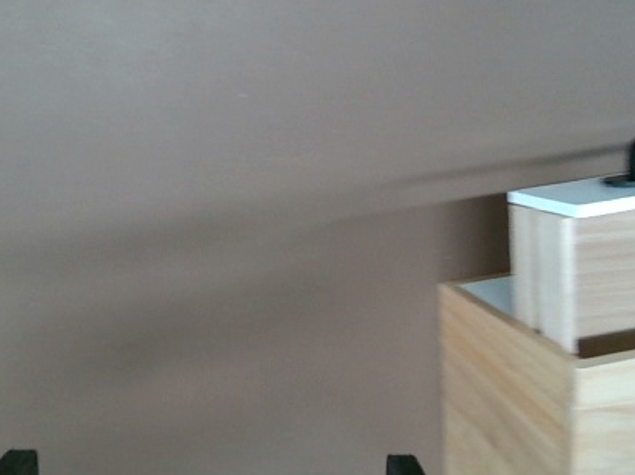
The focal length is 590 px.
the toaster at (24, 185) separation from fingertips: No toaster in view.
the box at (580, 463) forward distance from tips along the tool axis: 234 millimeters.
